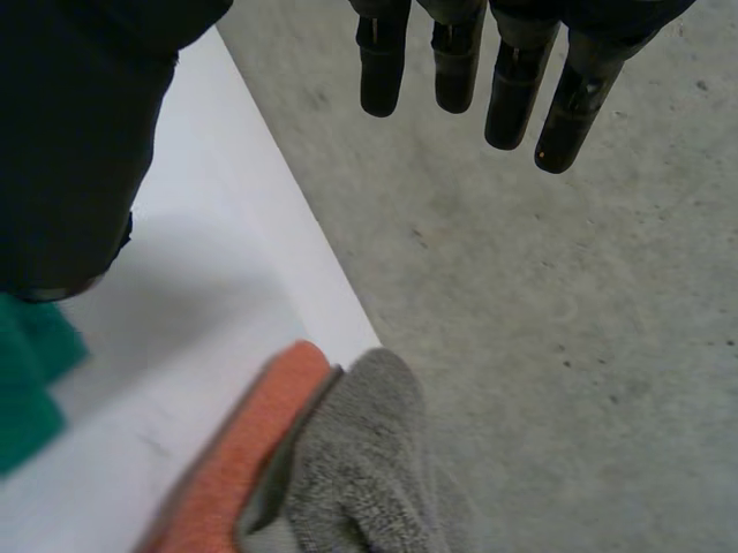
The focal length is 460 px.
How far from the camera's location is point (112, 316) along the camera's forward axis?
0.237 m

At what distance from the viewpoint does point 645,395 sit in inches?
22.07

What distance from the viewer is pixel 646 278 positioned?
526 millimetres

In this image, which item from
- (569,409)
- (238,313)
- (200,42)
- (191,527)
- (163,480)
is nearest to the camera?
(191,527)

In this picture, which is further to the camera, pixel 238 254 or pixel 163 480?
pixel 238 254

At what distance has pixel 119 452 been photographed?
0.210 metres

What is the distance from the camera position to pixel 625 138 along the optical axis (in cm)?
49.3

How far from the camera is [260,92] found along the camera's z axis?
564mm

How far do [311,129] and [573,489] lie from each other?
1.937ft

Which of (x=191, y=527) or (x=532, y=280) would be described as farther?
(x=532, y=280)

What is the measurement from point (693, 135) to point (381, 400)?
1.514 feet

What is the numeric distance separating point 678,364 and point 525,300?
0.646 feet

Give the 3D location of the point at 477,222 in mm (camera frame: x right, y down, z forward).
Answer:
(137, -60, 550)

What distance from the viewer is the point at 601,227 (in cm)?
52.2

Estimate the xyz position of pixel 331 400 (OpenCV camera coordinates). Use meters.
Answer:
(-0.019, 0.072, 0.257)

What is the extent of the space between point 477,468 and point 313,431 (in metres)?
0.498

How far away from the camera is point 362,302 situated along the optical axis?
608mm

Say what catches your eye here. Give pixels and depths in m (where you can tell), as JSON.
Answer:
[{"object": "orange cloth", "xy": [248, 445], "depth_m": 0.228}, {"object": "grey towel", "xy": [358, 471]}]
